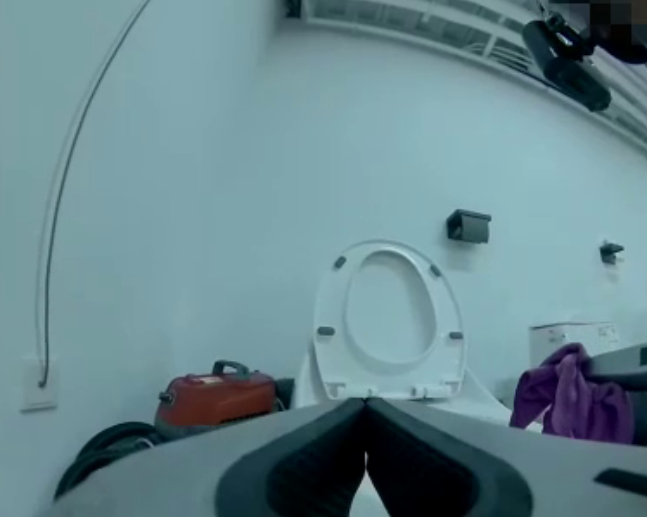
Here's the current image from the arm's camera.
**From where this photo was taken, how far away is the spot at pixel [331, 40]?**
150.0 centimeters.

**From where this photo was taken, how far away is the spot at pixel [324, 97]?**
129.7 centimeters.

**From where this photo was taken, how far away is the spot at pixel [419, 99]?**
133.8 centimeters.

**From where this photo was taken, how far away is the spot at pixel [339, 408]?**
9.5 centimeters.

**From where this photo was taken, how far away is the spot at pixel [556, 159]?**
128.5 centimeters.

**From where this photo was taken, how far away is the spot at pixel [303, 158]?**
116.3 centimeters.

